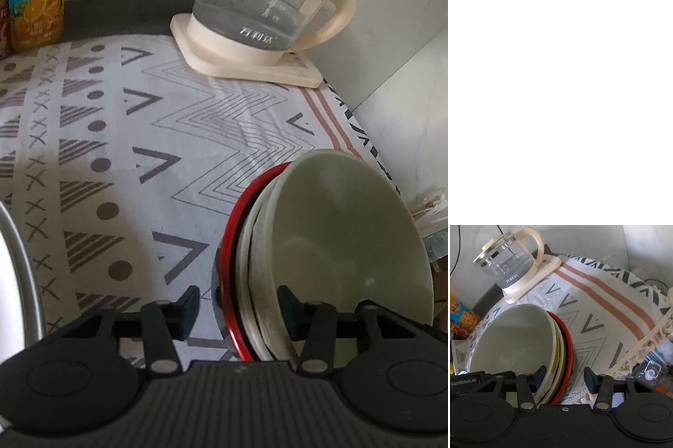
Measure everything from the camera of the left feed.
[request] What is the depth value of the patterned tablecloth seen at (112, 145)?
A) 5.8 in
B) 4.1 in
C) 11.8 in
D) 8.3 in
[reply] D)
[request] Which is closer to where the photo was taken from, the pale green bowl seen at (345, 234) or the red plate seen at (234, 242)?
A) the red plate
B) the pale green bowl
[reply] A)
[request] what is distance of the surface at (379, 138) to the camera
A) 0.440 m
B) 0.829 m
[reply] B)
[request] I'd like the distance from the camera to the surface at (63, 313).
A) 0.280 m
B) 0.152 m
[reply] B)
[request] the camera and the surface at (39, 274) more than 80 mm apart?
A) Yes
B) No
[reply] A)
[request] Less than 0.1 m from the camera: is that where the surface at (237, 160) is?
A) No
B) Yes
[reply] A)
